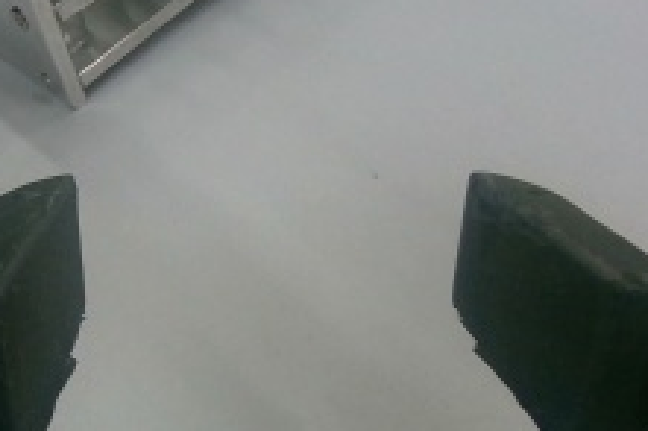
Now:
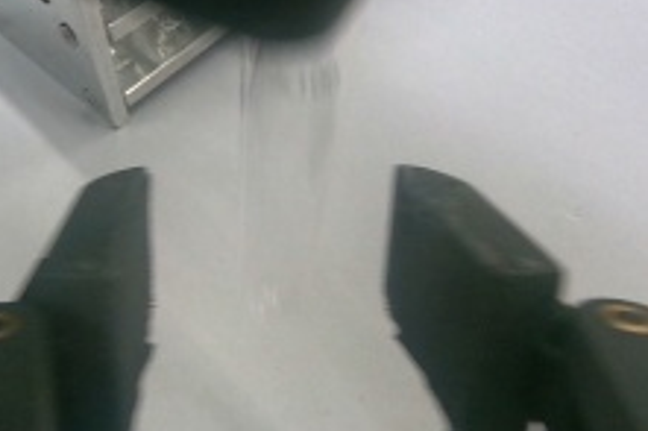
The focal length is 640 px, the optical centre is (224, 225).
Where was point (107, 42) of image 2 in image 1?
[55, 21]
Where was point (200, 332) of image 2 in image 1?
[156, 288]
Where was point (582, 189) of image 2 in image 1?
[521, 135]
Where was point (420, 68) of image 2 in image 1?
[365, 36]
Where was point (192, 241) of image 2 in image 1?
[147, 207]
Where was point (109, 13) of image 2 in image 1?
out of view
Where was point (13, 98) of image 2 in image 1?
out of view
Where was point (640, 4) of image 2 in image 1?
out of view
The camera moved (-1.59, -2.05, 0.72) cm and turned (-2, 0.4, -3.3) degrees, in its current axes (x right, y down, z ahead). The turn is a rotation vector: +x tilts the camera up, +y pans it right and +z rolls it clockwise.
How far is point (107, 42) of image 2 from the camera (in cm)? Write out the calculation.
Same point in image 1: (55, 21)
Lens distortion: small
Corrected for the turn = (55, 21) rotated by (2, -0.4, 3.3) degrees = (61, -14)
Disparity in y = -14 − 42 = -56 px
Pixels from centre = -14 − 225 = -239 px
Depth = (focal length × move down − pixels from centre × move ahead) / disparity = (640 × (-2.05) − (-239) × 0.72) / (-56) = (-1312 − (-172.08)) / (-56) = -1139.92 / (-56) = 20.4 cm
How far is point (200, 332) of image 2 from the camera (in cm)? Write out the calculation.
Same point in image 1: (156, 288)
Lens distortion: small
Corrected for the turn = (156, 288) rotated by (2, -0.4, 3.3) degrees = (149, 261)
Disparity in y = 261 − 332 = -71 px
Pixels from centre = 261 − 225 = 36 px
Depth = (focal length × move down − pixels from centre × move ahead) / disparity = (640 × (-2.05) − 36 × 0.72) / (-71) = (-1312 − 25.92) / (-71) = -1337.92 / (-71) = 18.8 cm
